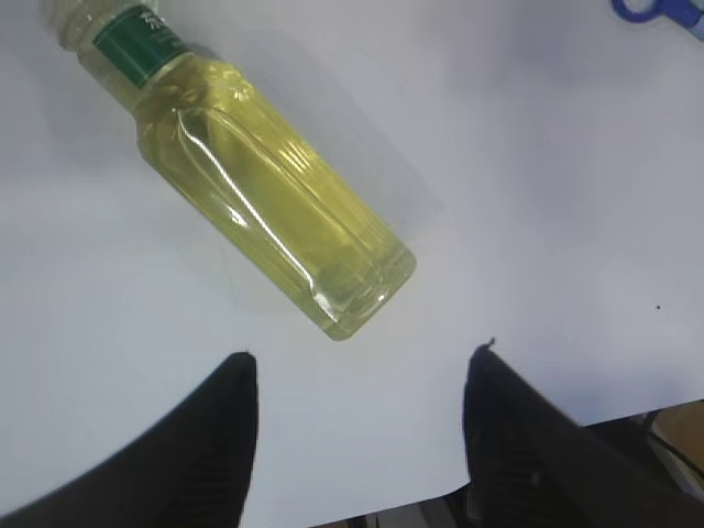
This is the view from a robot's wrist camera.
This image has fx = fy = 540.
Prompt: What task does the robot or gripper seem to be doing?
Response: It seems to be reaching over a white tabletop, perhaps to pick something up.

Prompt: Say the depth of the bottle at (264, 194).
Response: 24.8 centimeters from the camera.

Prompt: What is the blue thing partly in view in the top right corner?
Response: Looped handles, likely scissors

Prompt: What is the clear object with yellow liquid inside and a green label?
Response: A plastic bottle

